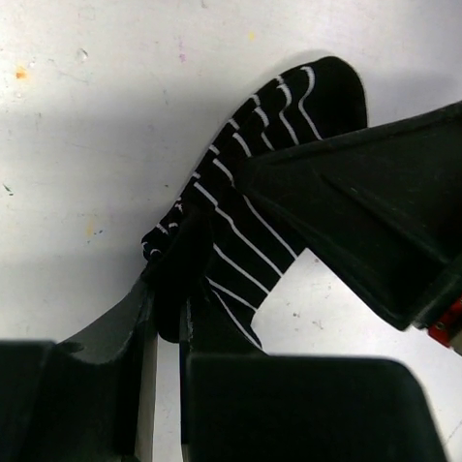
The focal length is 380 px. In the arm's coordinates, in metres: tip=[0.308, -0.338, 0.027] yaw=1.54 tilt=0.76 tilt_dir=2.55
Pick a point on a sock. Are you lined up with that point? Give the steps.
Sock: at (311, 103)
Going straight down, the gripper lands at: (158, 266)
Offset right in the image: about 0.065 m
Offset up in the image: about 0.069 m
Image right, in the arm's axes = (cos(yaw), sin(yaw)) = (cos(1.54), sin(1.54)) = (0.031, 1.000)
Image up, in the arm's axes = (-sin(yaw), cos(yaw)) = (-1.000, 0.031)
Move = offset right * image right + offset up * image up = 0.065 * (0.031, 1.000) + 0.069 * (-1.000, 0.031) = (-0.067, 0.067) m
Target = tip + move = (0.308, -0.338) + (-0.067, 0.067) = (0.241, -0.271) m
Length of the move = sqrt((-0.067)^2 + 0.067^2) = 0.095 m
Lined up (within 0.02 m)? 0.095 >= 0.02, so no
